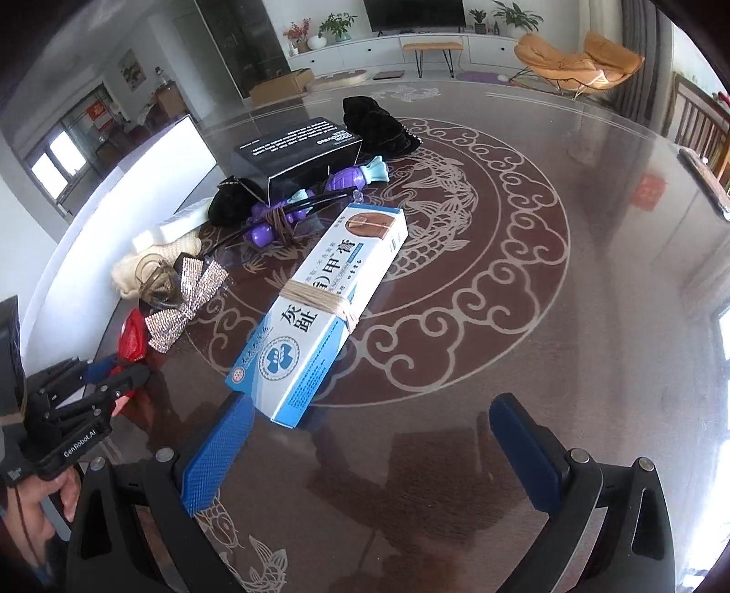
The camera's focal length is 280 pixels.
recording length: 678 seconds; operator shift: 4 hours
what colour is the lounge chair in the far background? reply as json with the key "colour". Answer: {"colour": "orange-tan"}
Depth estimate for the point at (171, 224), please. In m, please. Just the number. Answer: 0.196
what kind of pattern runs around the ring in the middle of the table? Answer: pale swirly cloud-like scrolls
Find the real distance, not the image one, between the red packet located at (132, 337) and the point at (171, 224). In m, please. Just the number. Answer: 0.105
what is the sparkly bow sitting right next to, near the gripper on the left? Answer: the sparkly bow is next to a shiny red wrapped thing on the table.
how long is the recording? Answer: 678 seconds
